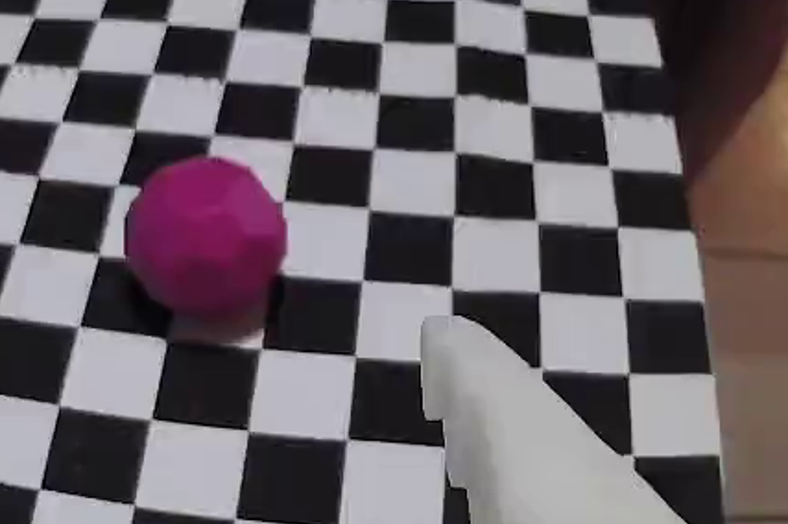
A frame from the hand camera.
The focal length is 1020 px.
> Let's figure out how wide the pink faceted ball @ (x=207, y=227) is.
My estimate is 3 centimetres.
